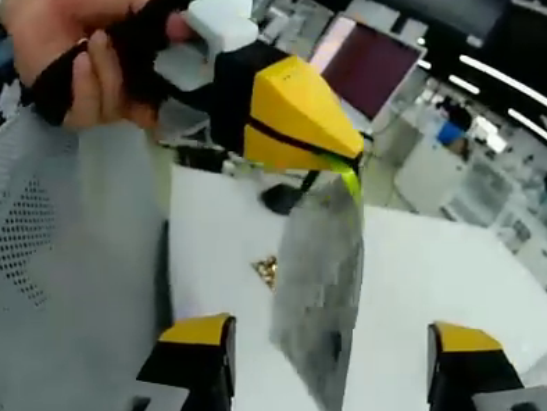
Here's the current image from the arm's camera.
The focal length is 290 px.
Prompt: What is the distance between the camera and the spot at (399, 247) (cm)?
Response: 55.6

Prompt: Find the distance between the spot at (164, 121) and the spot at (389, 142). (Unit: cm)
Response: 374.1

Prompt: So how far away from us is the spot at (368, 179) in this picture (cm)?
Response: 295.7

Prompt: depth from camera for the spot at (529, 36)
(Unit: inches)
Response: 80.0

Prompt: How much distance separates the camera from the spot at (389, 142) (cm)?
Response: 347.5

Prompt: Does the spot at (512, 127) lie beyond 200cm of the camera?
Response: yes

